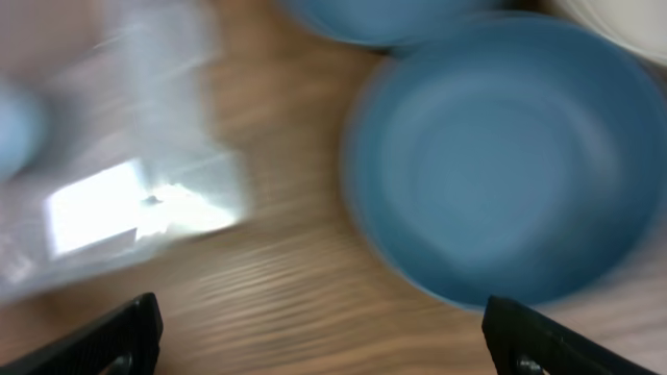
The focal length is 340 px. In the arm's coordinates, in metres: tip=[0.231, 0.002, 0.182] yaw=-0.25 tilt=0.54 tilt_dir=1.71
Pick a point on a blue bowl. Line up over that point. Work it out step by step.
Blue bowl: at (505, 145)
Going straight down, the gripper lands at: (381, 245)
Gap right in the image: about 0.096 m
Gap up in the image: about 0.080 m
Image right, in the arm's axes = (cos(yaw), sin(yaw)) = (cos(-0.25), sin(-0.25)) = (0.969, -0.247)
Image up, in the arm's axes = (-sin(yaw), cos(yaw)) = (0.247, 0.969)
Move = gap right * image right + gap up * image up = 0.096 * (0.969, -0.247) + 0.080 * (0.247, 0.969) = (0.113, 0.054) m
New position = tip + move = (0.231, 0.002) + (0.113, 0.054) = (0.344, 0.056) m
Distance to move = sqrt(0.113^2 + 0.054^2) = 0.125 m
Lined up to begin with (within 0.02 m)? 0.125 >= 0.02, so no
